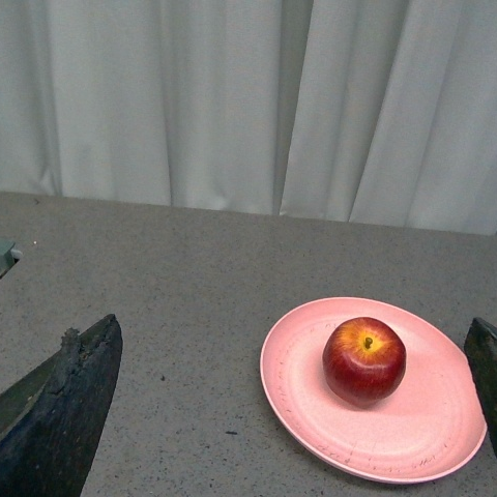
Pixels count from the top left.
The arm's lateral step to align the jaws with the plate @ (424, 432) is 15.4cm to the right.
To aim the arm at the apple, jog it 9.3cm to the right and 20.4cm down.
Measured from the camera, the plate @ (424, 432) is 39.1cm away.
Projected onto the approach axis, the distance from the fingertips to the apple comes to 20.1cm.
